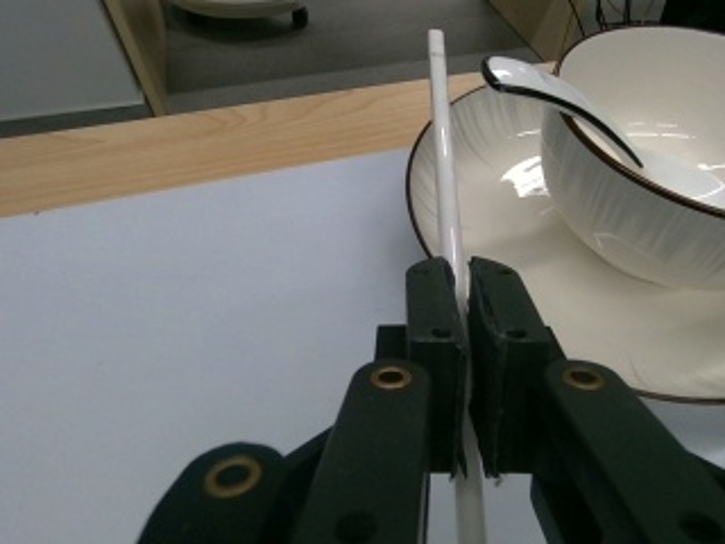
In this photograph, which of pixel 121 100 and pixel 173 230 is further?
pixel 121 100

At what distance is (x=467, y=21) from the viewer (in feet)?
5.33

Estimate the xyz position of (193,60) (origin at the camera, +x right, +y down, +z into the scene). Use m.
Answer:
(-0.489, -0.621, 1.477)

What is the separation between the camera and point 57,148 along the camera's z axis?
0.29 metres

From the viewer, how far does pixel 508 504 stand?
14.4 cm

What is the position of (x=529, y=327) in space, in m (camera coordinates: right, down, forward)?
(0.027, 0.009, 0.078)

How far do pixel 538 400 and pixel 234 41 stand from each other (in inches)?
66.63

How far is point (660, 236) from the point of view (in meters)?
0.14

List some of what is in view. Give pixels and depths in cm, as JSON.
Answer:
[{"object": "thin white stick", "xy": [445, 159], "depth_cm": 13.9}]

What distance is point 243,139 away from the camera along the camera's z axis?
0.977ft

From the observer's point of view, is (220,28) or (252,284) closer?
(252,284)

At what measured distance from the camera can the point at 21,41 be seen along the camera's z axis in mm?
1087

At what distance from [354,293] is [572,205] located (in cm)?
8.9

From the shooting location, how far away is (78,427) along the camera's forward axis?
169 millimetres

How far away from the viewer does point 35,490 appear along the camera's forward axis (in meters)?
0.16

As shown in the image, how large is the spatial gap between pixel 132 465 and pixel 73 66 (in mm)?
1248

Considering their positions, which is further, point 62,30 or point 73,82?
point 73,82

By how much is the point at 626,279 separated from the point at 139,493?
0.614 ft
